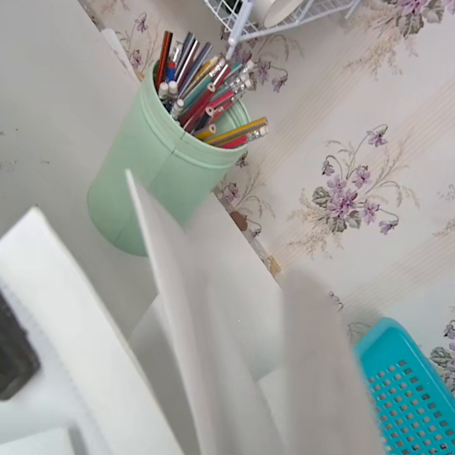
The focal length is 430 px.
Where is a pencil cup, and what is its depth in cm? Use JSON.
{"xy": [169, 159], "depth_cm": 36.1}
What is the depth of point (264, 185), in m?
0.585
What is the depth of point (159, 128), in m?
0.349
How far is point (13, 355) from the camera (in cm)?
11.0
